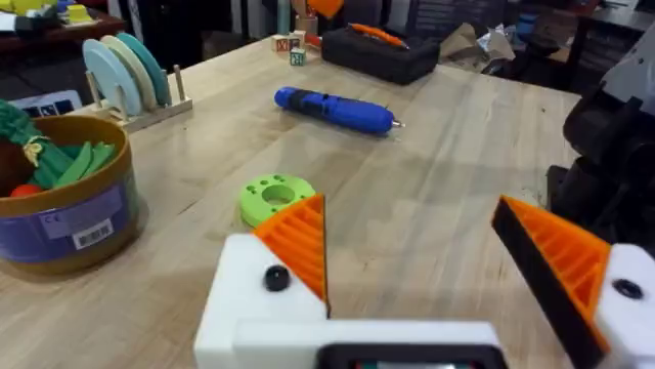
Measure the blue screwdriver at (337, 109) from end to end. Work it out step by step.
Actual span: about 22.2 cm
Endpoints: (276, 94), (403, 126)
Apparent span = sqrt((403 - 276)^2 + (126 - 94)^2) = 131 px
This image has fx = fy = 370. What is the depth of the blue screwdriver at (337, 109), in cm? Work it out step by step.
Distance from the camera = focal length * actual span / apparent span = 370 * 22.2 / 131 = 62.7 cm
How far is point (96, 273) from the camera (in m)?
0.344
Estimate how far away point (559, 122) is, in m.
0.689
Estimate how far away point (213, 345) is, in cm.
10.8
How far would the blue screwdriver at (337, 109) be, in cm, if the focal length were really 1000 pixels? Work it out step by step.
Distance from the camera = focal length * actual span / apparent span = 1000 * 22.2 / 131 = 169.5 cm
